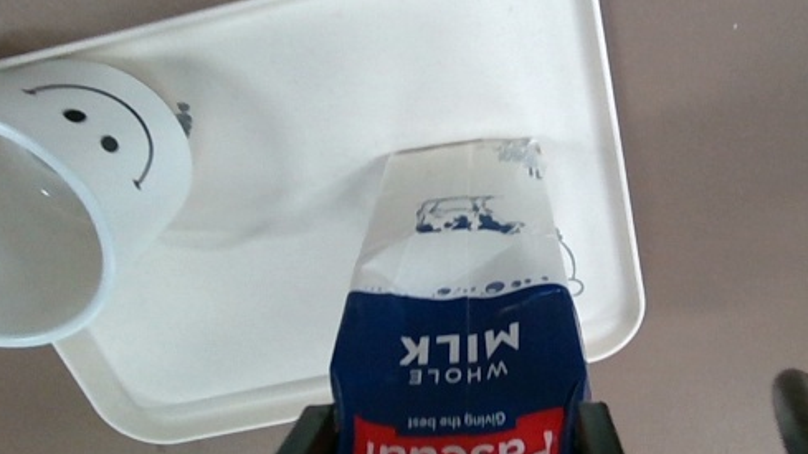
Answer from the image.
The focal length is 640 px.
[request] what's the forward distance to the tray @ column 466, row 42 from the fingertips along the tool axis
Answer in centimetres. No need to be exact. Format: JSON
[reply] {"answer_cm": 13}
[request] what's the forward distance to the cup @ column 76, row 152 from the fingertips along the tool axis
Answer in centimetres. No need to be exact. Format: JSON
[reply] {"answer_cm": 6}
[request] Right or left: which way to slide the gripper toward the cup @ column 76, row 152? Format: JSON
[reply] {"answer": "left"}
